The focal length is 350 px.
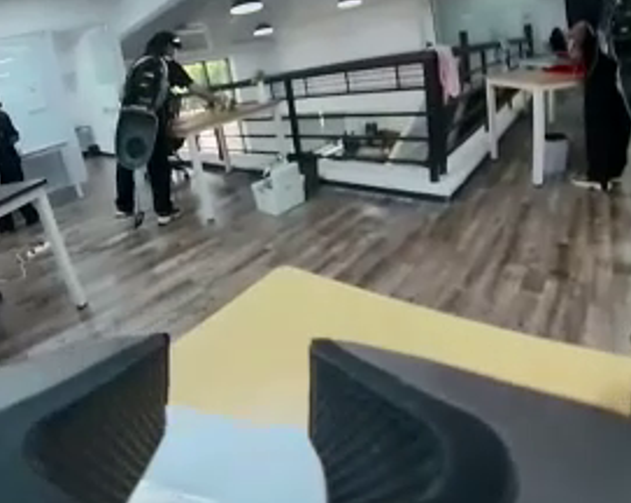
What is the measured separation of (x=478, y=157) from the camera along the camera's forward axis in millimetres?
2942

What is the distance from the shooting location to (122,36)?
13.840 feet

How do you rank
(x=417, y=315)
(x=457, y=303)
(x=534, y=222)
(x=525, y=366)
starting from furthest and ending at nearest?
1. (x=534, y=222)
2. (x=457, y=303)
3. (x=417, y=315)
4. (x=525, y=366)

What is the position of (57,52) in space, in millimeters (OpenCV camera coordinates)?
(-3885, -2918, 3803)

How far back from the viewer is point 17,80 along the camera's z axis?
3347mm

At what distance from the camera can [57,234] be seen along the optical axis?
5.068ft

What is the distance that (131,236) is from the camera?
2578mm

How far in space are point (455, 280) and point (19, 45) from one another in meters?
5.714

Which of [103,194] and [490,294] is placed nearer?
[490,294]

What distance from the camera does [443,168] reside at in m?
2.566

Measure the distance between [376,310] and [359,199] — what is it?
227.4cm

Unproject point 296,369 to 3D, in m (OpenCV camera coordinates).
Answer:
(-0.018, 0.133, 0.403)

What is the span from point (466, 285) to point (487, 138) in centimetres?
235.6

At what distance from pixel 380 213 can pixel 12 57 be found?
16.967ft

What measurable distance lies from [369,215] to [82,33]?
5.418m

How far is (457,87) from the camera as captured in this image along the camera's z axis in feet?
7.439

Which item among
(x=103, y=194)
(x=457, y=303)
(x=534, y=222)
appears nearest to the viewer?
(x=457, y=303)

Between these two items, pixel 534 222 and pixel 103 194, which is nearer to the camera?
pixel 534 222

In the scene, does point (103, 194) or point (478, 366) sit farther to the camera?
point (103, 194)

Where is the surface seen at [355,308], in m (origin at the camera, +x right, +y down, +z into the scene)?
(0.054, 0.078, 0.494)

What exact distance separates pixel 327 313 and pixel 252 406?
0.167 meters

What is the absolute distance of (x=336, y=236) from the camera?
7.298ft

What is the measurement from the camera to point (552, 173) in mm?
2593
